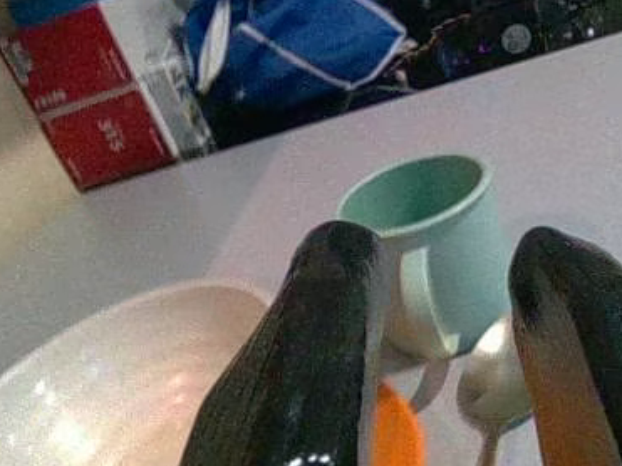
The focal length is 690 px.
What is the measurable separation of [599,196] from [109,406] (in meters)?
0.300

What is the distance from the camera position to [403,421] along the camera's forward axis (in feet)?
0.963

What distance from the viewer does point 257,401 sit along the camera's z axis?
0.065 m

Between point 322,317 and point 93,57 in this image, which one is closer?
point 322,317

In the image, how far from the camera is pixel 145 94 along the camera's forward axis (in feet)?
2.749

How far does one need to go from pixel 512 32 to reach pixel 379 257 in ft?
3.132

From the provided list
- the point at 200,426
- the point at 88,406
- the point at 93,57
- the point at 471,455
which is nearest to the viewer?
the point at 200,426

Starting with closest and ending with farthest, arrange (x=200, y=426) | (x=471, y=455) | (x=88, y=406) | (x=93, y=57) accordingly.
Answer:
(x=200, y=426), (x=471, y=455), (x=88, y=406), (x=93, y=57)

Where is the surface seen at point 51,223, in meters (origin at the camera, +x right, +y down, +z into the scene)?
(-0.290, -0.012, 0.812)

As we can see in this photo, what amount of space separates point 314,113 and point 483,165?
1.834ft

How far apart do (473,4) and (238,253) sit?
62.9cm

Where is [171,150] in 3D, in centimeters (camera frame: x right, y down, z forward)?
(-16.8, -10.3, 86.1)

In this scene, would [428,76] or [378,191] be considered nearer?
[378,191]

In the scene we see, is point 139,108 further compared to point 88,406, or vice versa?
point 139,108

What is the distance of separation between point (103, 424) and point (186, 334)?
0.055 metres

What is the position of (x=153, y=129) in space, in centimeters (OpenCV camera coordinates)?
(-18.8, -12.6, 85.3)

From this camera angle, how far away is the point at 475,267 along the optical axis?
31.9cm

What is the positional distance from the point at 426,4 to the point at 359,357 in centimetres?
103.7

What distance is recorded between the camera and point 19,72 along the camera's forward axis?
0.857m

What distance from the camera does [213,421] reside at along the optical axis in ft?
0.221

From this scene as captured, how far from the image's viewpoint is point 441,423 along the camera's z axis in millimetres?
300

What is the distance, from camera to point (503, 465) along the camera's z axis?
0.883 feet

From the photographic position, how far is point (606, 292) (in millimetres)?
72
